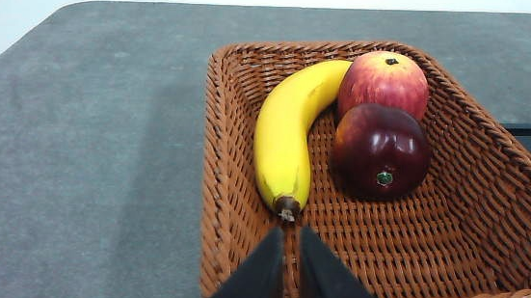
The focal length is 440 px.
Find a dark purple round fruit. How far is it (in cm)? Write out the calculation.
Pixel: (379, 162)
Endpoints: (334, 143), (429, 163)
Size in pixels = sqrt((429 - 334)^2 + (163 - 143)^2) = 97 px
Real size ≈ 6.3 cm
Distance = focal length * real size / size in pixels = 440 * 6.3 / 97 = 28.6 cm
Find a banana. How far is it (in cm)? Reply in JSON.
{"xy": [291, 107], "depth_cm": 32.1}
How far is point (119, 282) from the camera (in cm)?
25.0
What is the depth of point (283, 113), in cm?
31.3
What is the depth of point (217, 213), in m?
0.21
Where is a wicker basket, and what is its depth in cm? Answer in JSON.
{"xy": [478, 257], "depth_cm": 26.4}
